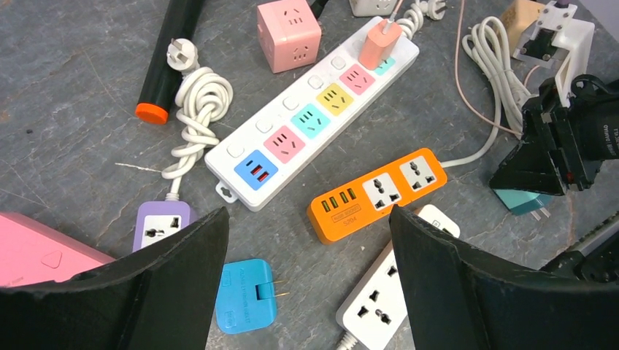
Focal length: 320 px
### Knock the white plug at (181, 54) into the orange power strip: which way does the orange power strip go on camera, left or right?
right

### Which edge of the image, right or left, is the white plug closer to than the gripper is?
left

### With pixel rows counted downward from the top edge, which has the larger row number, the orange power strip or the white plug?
the orange power strip

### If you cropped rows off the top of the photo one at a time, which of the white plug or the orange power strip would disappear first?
the white plug

